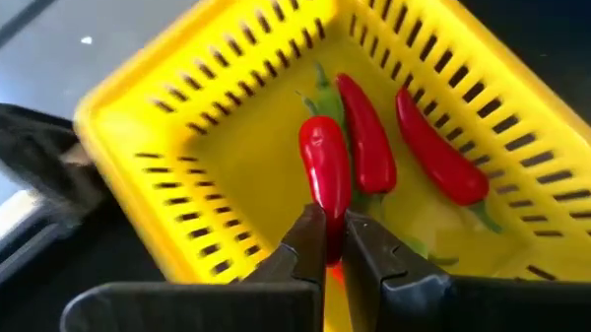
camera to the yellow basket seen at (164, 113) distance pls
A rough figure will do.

Approximately 0.12 m

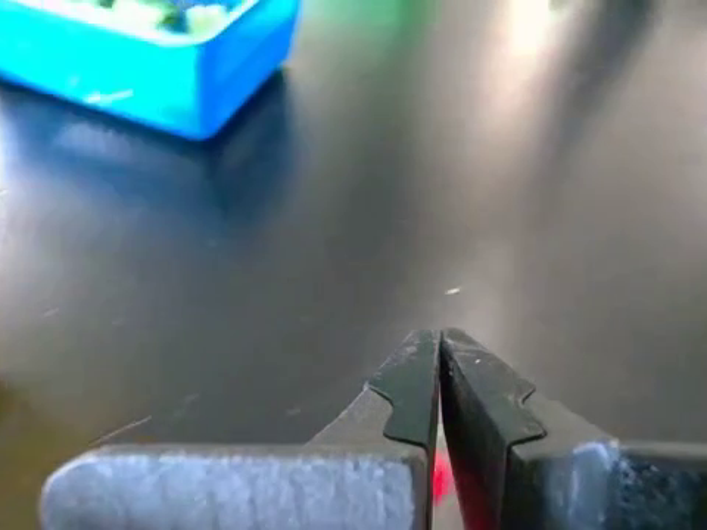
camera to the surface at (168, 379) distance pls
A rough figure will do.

Approximately 0.16 m

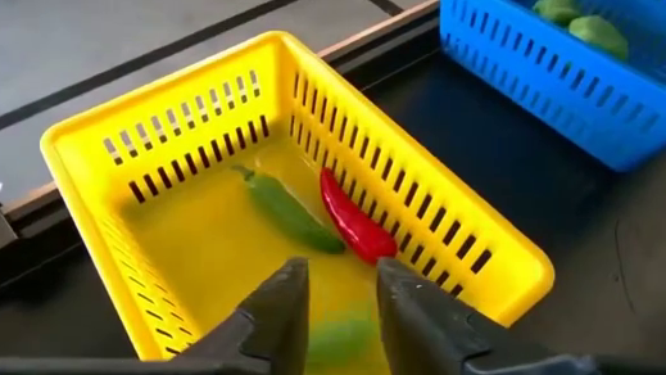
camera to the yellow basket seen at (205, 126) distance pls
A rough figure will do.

Approximately 0.19 m

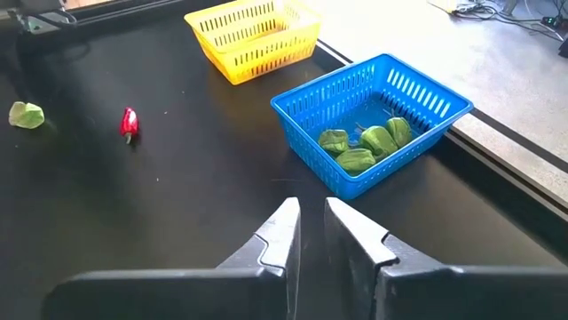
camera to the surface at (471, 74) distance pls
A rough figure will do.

Approximately 1.95 m

